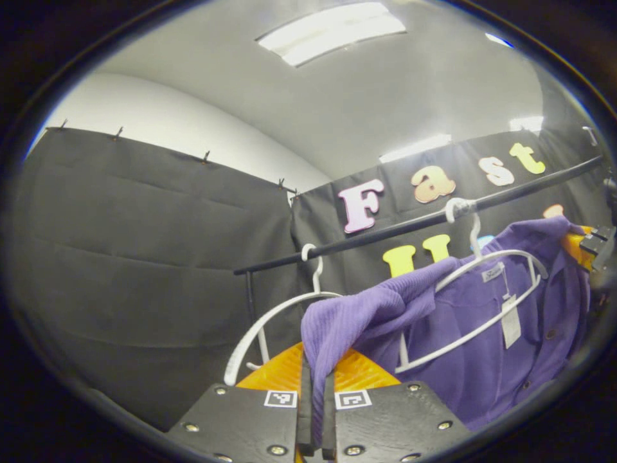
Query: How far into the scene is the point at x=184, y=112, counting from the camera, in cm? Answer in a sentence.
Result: The range from the camera to the point at x=184, y=112 is 125.0 centimeters.
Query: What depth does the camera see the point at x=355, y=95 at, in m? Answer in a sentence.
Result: The point at x=355, y=95 is at a depth of 1.632 meters.
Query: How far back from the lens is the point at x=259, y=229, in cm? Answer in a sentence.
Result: The estimated depth of the point at x=259, y=229 from the camera is 114.3 centimeters.
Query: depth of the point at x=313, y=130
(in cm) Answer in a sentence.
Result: The point at x=313, y=130 appears at a camera distance of 215.3 centimeters.
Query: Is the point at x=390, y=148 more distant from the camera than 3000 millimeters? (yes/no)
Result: No.
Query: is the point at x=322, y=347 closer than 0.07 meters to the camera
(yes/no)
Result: No.
